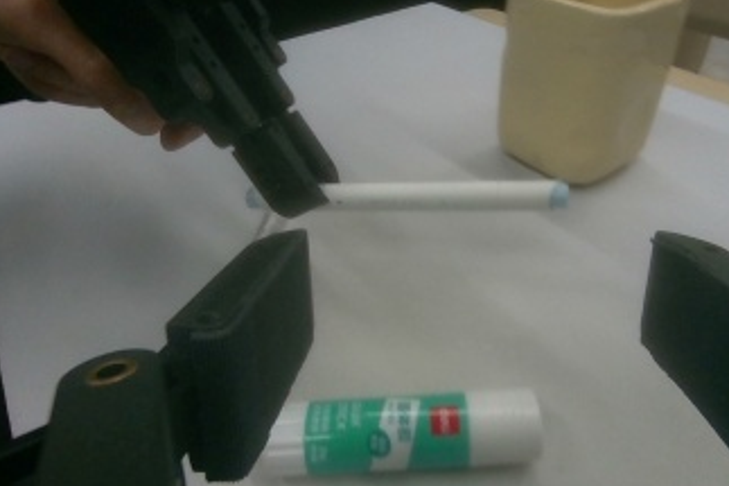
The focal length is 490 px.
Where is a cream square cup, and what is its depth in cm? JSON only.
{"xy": [587, 66], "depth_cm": 26.3}
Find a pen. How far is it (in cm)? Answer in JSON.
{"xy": [441, 195], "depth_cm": 21.3}
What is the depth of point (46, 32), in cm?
18.2
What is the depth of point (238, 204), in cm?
30.5
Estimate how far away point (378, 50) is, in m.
0.503
